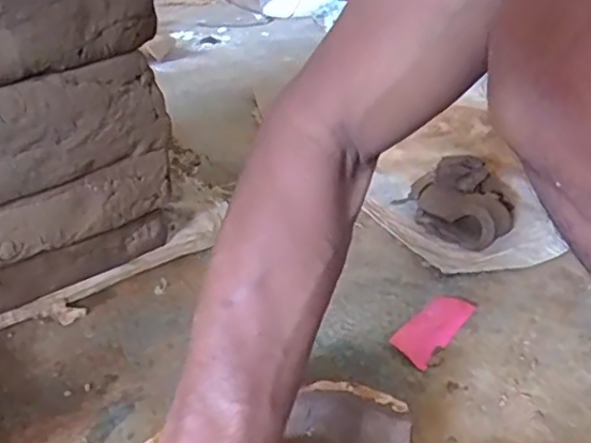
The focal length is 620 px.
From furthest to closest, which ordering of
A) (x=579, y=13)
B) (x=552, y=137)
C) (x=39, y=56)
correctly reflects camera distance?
(x=39, y=56), (x=552, y=137), (x=579, y=13)

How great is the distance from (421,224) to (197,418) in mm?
542

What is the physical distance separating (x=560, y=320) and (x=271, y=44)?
1123 millimetres

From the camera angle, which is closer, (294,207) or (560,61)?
(560,61)

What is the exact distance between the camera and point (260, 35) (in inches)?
64.60

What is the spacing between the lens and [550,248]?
28.54 inches

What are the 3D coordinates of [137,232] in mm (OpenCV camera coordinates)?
(-185, 13, 723)

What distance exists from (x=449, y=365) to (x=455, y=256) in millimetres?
175

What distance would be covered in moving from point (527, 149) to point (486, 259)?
52.1cm

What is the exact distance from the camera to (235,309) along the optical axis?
12.62 inches

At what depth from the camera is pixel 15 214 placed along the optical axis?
593mm

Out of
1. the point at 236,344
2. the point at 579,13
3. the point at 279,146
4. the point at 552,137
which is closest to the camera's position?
the point at 579,13

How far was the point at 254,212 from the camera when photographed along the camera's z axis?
33.8 centimetres

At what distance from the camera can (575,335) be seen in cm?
60.9

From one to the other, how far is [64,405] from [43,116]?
0.262 meters

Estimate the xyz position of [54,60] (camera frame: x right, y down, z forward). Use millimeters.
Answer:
(-215, -144, 551)

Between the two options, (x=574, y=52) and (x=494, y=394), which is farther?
(x=494, y=394)

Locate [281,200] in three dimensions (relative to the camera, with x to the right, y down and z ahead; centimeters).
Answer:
(-0.8, -1.1, 33.7)

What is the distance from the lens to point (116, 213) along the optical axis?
66.5 cm

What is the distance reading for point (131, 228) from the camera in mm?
708

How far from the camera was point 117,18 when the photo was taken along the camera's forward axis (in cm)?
57.2

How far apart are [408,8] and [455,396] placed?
1.218 ft

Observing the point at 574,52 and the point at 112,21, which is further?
the point at 112,21
